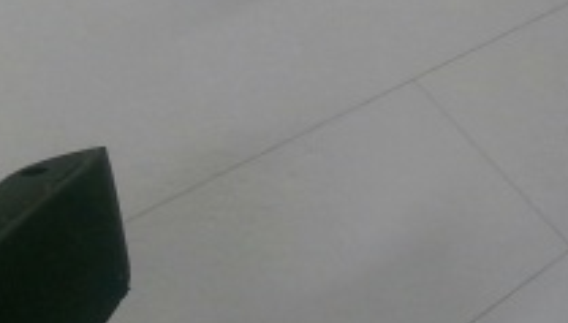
Judge whether the spot at (452, 294) lies more than 6 inches away from the camera. Answer yes or no. yes
Calculate the distance from the spot at (9, 294) to the spot at (357, 289). Report lengths in inches. No need to be exact. Number only. 5
How far from the camera would you say the spot at (9, 294) is, in inches? No need to be exact. Number only. 3
I need to know if the spot at (357, 289) is closer than 10 inches to the camera. Answer yes or no. yes
what depth is the spot at (498, 131) at
Report lengths in inches. No need to be exact. Number only. 9
